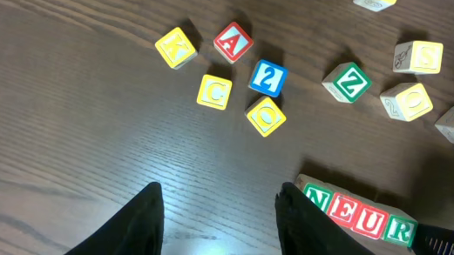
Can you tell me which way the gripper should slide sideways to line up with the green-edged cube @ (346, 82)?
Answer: right
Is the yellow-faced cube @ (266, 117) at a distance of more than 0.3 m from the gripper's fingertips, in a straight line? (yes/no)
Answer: no
